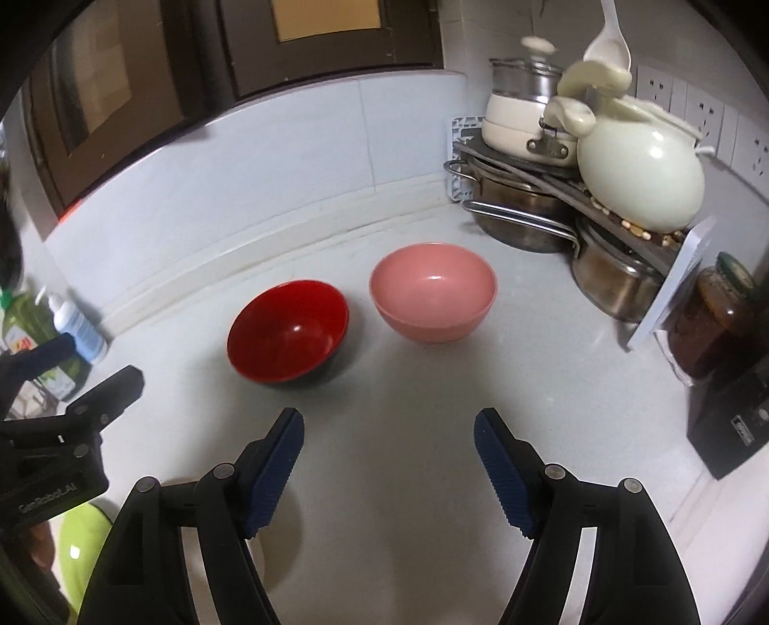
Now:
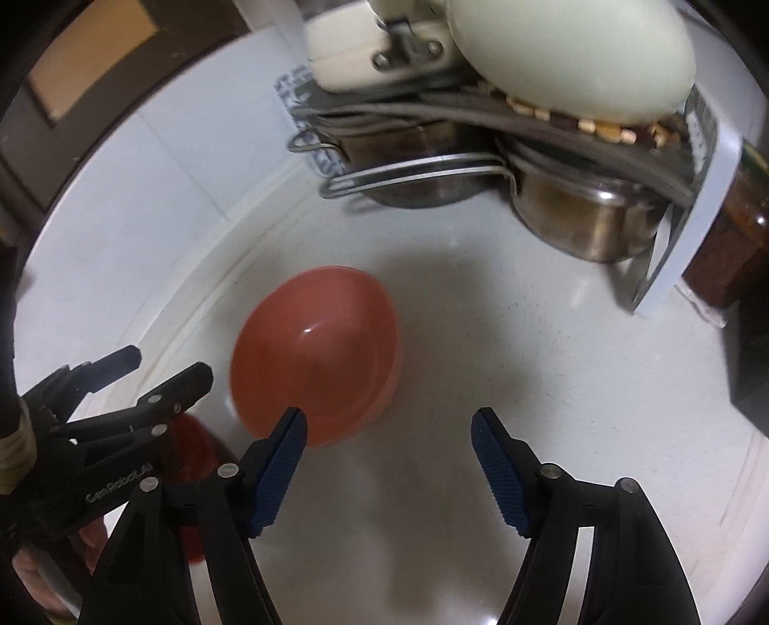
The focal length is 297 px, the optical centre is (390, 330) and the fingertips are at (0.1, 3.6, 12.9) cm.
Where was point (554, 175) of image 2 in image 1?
[603, 249]
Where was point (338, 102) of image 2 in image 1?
[492, 155]
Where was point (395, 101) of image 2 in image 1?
[528, 172]
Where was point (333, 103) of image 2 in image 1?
[488, 154]
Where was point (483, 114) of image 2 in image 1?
[575, 201]
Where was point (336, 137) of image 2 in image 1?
[480, 176]
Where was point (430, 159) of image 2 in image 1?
[532, 215]
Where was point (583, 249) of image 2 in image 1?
[607, 304]
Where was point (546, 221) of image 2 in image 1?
[589, 279]
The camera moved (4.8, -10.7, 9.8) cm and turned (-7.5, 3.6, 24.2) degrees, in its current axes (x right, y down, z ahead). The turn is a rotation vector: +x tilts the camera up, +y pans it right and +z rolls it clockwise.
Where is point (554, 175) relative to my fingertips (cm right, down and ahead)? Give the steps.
In image 1: (603, 249)
Lens distortion: too large to triangulate
Depth ≈ 14.7 cm
Right of the camera ≈ 10.4 cm
Down from the camera ≈ -9.8 cm
Offset = (right, down, depth) - fingertips = (10.4, -9.8, 14.7) - (0.1, 3.6, 12.9) = (10.3, -13.4, 1.8) cm
Between the fingers? no
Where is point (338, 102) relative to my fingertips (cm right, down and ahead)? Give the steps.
In image 1: (492, 155)
Lens distortion: too large to triangulate
Depth ≈ 19.9 cm
Right of the camera ≈ -4.5 cm
Down from the camera ≈ -19.8 cm
Offset = (right, down, depth) - fingertips = (-4.5, -19.8, 19.9) - (0.1, 3.6, 12.9) = (-4.6, -23.4, 7.0) cm
Between the fingers? no
